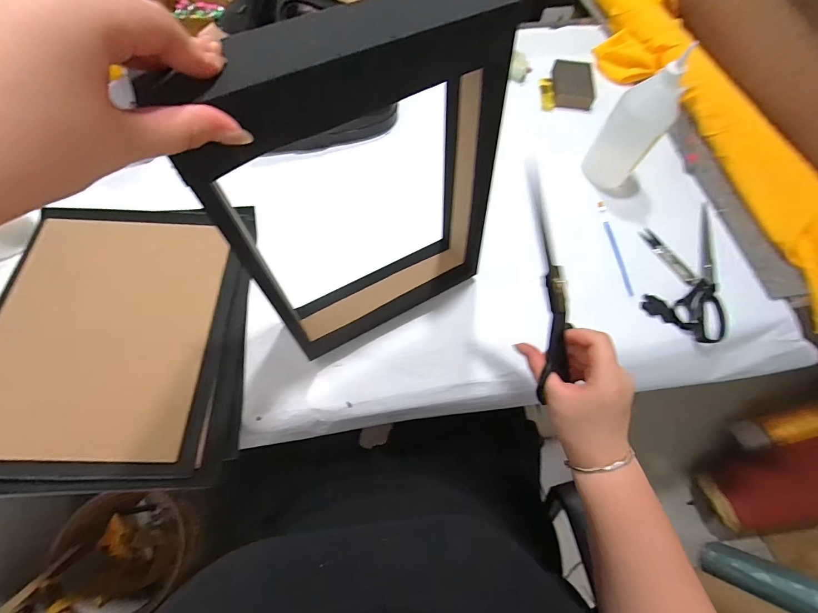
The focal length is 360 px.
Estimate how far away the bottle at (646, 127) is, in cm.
52.4
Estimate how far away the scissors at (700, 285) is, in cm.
53.4
